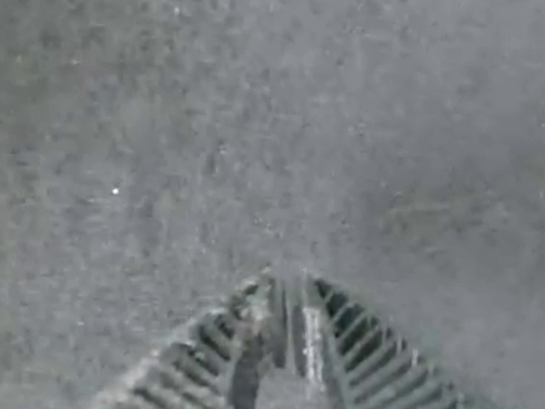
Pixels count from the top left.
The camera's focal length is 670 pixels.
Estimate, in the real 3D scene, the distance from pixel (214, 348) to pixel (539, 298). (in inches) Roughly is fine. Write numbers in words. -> Three inches
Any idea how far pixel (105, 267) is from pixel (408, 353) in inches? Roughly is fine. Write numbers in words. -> Three inches
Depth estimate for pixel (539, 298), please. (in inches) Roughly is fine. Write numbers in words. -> Six inches
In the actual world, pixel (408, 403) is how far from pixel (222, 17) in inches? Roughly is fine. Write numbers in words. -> Three inches
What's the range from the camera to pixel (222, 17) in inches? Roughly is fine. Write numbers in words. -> Five inches
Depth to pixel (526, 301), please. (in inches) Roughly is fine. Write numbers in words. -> Six inches
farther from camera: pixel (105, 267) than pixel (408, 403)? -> Yes
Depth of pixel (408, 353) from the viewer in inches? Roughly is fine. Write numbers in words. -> Four inches
